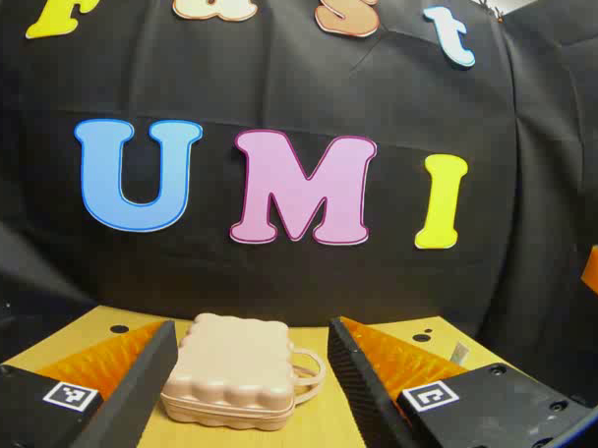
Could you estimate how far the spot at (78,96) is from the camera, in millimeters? 636 mm.
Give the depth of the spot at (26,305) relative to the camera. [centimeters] 66.1 cm.
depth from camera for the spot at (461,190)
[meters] 0.899 m.
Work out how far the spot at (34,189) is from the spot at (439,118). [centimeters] 123.2 cm.
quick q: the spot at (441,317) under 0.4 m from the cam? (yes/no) No.
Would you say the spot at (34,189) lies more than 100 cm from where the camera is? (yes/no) No.
